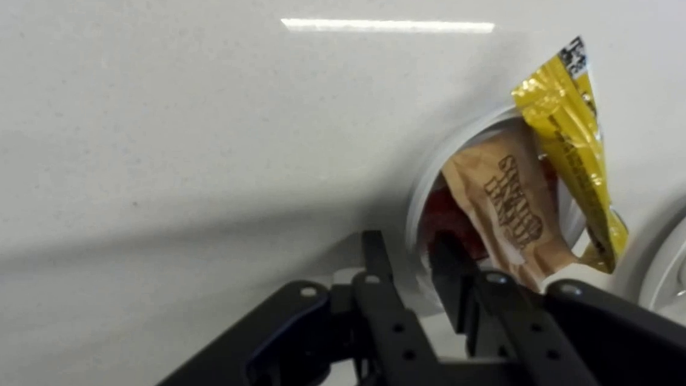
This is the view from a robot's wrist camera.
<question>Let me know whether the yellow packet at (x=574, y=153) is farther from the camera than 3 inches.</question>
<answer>Yes.</answer>
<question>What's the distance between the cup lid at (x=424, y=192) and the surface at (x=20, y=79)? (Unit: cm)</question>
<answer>About 12.7 centimetres.</answer>
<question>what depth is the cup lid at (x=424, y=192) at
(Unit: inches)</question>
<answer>Approximately 6.5 inches.</answer>
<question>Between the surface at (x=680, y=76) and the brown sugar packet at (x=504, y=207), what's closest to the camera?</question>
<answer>Should be the brown sugar packet at (x=504, y=207).</answer>
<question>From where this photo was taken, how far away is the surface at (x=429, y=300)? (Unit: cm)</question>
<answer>Roughly 19.9 centimetres from the viewpoint.</answer>
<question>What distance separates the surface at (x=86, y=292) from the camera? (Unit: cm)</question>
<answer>I'd say 13.9 centimetres.</answer>
